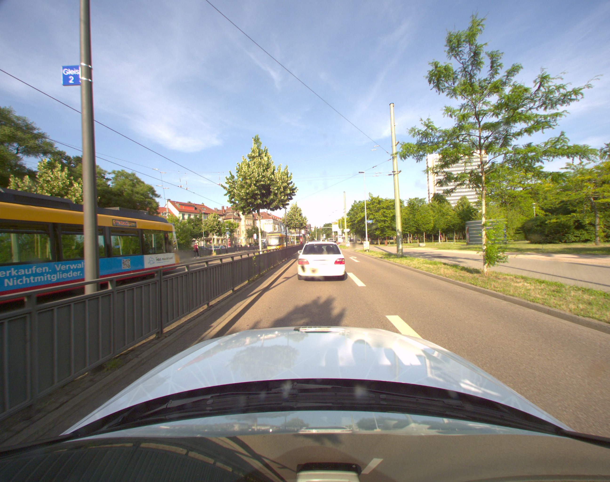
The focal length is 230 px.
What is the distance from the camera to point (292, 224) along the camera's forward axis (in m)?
29.5

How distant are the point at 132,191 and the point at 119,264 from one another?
853 inches

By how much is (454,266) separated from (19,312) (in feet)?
39.3

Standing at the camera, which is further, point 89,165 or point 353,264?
point 353,264

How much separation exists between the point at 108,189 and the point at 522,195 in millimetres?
52545

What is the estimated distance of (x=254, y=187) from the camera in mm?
10224

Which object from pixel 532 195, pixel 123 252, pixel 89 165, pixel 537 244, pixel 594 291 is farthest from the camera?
pixel 532 195

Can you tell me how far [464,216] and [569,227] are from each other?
2552cm

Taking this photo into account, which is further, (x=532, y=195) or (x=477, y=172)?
(x=532, y=195)

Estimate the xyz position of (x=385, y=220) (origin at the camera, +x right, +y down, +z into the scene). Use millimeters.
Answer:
(13897, -3516, 41798)

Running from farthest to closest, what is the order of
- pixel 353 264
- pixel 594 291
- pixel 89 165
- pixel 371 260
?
1. pixel 371 260
2. pixel 353 264
3. pixel 594 291
4. pixel 89 165

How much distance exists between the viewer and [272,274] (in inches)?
373

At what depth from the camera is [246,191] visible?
10450 mm

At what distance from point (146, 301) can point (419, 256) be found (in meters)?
16.5

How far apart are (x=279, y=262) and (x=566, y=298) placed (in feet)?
37.1

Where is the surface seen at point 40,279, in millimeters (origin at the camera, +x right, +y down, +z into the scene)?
(-8133, 1202, 6906)

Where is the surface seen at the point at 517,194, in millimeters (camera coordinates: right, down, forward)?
(28343, -6043, 31100)

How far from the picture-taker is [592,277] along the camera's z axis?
21.3ft

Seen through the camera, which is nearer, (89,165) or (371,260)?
(89,165)

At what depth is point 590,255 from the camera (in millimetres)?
11500

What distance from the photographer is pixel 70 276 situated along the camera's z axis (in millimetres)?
7757

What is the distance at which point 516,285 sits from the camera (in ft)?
19.8

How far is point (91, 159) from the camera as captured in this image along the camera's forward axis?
94.6 inches
